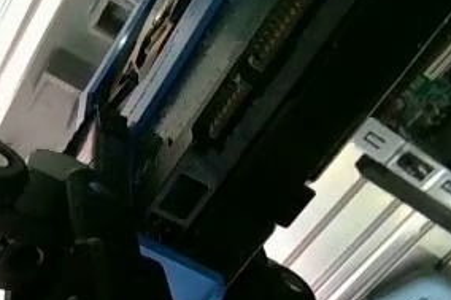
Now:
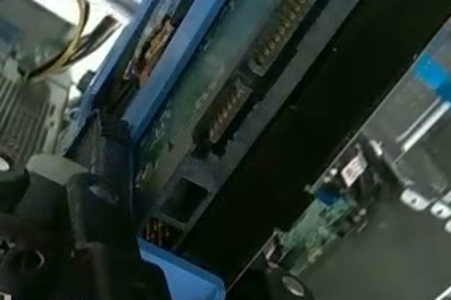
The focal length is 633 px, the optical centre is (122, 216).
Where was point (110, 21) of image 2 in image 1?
out of view
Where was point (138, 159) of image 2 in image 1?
moved
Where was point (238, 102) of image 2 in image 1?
moved
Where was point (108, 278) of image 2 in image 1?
on the gripper
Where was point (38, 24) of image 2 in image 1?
out of view
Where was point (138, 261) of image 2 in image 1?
on the gripper
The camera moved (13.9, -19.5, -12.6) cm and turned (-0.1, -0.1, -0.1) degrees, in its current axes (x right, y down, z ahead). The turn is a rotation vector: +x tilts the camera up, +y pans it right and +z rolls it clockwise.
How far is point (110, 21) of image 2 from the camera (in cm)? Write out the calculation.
Match in image 1: out of view, so can't triangulate
Depth ≈ 43.9 cm
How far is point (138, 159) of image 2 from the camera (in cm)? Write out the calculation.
Match in image 1: it moved, so can't triangulate
Depth ≈ 14.3 cm
